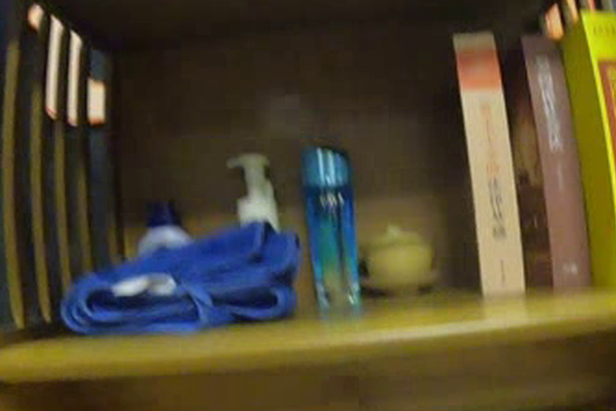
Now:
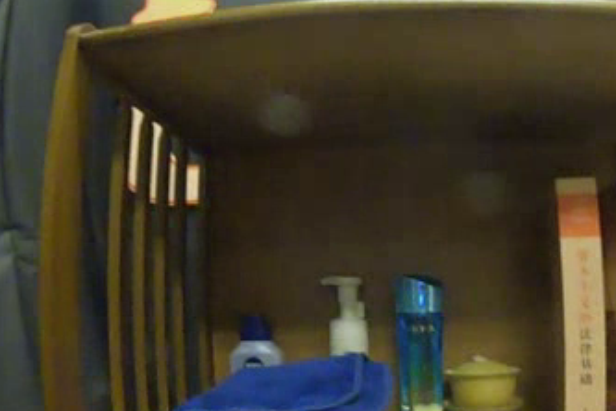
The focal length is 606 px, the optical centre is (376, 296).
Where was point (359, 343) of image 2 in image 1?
[267, 218]
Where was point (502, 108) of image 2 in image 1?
out of view
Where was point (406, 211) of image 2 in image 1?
[310, 95]
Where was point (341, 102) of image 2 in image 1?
out of view
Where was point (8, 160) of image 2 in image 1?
out of view
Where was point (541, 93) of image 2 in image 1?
out of view
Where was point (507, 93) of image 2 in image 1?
out of view
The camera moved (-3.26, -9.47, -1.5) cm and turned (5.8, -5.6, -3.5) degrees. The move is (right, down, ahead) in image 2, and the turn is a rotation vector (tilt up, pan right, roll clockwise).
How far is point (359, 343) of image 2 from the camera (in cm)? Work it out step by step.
In image 1: (267, 218)
Lens distortion: too large to triangulate
Depth by eye ≈ 73.1 cm
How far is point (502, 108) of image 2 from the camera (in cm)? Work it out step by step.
In image 1: out of view, so can't triangulate
Depth by eye ≈ 64.0 cm
